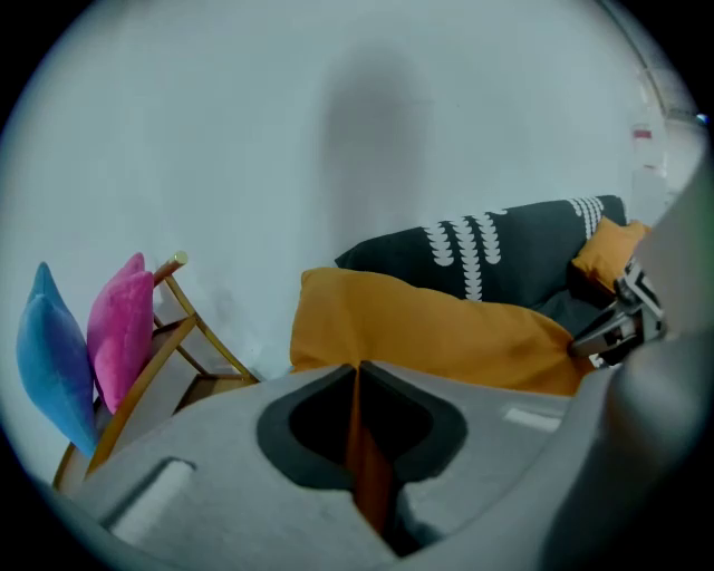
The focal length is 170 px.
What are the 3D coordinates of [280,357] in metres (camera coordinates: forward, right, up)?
(0.536, -0.270, -0.258)

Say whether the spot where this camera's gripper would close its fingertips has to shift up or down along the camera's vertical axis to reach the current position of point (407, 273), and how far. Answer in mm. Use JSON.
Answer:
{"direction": "up", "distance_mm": 76}

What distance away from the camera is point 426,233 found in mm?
348

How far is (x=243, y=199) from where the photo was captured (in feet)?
1.099

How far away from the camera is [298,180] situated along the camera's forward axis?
32.8 cm

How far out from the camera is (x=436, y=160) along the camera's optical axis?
1.023ft

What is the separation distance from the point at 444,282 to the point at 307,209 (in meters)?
0.355

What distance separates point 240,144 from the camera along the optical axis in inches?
10.57

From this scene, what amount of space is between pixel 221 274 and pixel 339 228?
383 mm

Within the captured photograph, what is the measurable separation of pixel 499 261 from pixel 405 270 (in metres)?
0.242

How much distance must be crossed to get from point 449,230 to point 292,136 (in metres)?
0.400

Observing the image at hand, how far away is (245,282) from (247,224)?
0.565ft

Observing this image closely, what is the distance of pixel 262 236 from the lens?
0.385m

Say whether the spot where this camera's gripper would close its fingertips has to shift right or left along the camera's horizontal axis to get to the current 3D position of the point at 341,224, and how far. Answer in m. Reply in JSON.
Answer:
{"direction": "left", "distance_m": 0.044}

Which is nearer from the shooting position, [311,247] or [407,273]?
[407,273]

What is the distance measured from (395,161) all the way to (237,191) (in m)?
0.375

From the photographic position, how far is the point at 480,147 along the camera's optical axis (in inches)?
11.34

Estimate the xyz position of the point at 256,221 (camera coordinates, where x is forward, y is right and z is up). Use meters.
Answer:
(0.365, -0.249, 0.156)

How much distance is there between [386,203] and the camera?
0.360 metres

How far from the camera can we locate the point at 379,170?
32.5cm

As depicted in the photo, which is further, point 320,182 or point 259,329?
point 259,329

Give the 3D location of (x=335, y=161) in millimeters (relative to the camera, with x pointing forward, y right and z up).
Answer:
(312, -47, 265)

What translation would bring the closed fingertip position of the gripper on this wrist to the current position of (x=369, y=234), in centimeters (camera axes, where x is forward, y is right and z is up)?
(28.1, 2.2, 17.2)

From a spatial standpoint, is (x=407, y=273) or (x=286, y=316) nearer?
(x=407, y=273)

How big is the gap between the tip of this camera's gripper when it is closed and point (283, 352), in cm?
53.6
